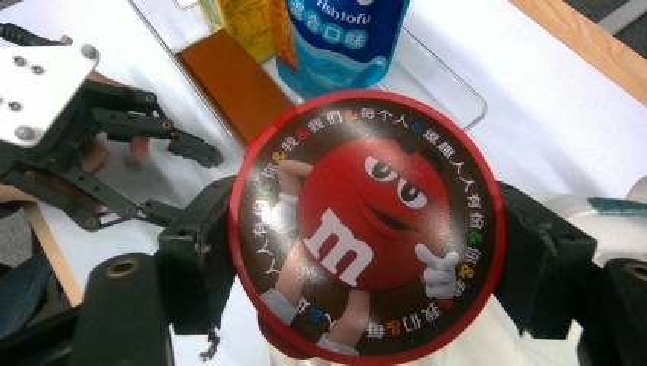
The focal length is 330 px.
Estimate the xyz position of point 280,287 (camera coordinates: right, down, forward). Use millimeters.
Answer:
(-10, 24, 77)

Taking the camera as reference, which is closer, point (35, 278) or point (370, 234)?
point (370, 234)

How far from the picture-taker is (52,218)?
27.6cm

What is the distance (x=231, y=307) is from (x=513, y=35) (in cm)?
38.3

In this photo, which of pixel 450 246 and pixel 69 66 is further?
pixel 69 66

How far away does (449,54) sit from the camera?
34.0 cm

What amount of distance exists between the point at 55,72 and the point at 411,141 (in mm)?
176

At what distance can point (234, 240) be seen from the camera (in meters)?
0.079

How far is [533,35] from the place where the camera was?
13.76 inches

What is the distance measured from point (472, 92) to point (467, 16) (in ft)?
0.325

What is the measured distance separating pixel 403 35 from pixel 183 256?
348 mm

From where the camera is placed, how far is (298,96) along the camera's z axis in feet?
1.033

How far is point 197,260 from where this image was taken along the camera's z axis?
67 mm

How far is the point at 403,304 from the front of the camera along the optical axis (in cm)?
7.7

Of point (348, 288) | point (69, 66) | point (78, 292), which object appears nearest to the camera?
point (348, 288)

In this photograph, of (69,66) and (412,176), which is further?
(69,66)

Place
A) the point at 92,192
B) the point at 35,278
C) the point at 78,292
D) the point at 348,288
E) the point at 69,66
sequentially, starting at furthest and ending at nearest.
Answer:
1. the point at 35,278
2. the point at 78,292
3. the point at 92,192
4. the point at 69,66
5. the point at 348,288

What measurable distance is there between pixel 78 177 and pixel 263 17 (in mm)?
187

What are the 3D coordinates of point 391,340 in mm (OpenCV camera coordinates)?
(15, 36, 75)

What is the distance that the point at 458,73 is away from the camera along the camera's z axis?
1.089ft

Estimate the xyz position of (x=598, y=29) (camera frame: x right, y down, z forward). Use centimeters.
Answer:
(31.8, -17.7, 38.0)

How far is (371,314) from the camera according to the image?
0.076m
